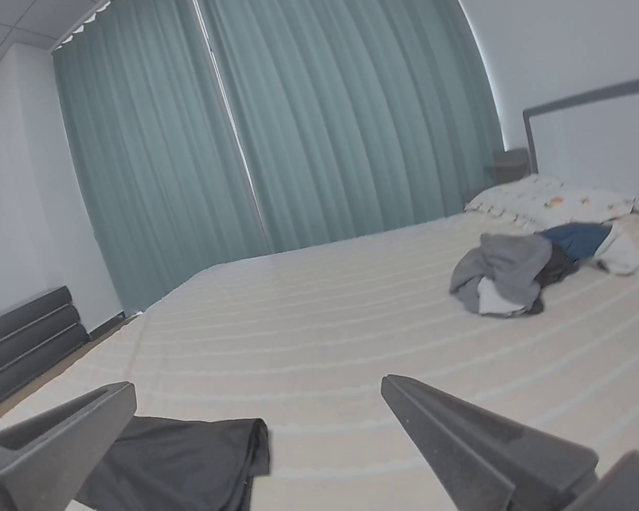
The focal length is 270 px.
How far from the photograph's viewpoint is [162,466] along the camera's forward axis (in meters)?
0.294

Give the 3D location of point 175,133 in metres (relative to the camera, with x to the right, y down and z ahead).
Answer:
(-1.017, -0.903, 1.675)

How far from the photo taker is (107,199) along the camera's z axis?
184.3 cm

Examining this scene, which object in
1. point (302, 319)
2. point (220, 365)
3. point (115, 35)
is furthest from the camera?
point (115, 35)

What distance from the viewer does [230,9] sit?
137.9 cm

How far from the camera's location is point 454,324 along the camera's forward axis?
0.553 m

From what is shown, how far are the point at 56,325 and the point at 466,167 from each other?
3197 millimetres

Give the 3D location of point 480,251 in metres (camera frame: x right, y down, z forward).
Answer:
(0.404, -0.007, 0.653)

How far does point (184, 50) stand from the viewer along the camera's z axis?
147.9cm

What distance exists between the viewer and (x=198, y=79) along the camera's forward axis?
1547 mm

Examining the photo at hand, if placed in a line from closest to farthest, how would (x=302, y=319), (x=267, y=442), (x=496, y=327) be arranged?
(x=267, y=442), (x=496, y=327), (x=302, y=319)

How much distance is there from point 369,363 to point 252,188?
4.990ft

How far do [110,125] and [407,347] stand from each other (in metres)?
2.521

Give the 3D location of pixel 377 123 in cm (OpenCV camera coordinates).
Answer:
(38.7, -80.0, 160.2)

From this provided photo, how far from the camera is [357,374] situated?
480 mm

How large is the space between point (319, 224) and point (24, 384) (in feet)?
7.897

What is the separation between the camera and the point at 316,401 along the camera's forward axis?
0.430 meters

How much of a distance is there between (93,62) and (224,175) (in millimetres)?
1701

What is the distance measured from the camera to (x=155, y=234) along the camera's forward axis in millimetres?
1917

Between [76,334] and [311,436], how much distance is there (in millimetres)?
2349

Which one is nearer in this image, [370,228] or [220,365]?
[220,365]

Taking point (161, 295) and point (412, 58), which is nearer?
point (412, 58)

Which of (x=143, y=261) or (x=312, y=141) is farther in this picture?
(x=143, y=261)
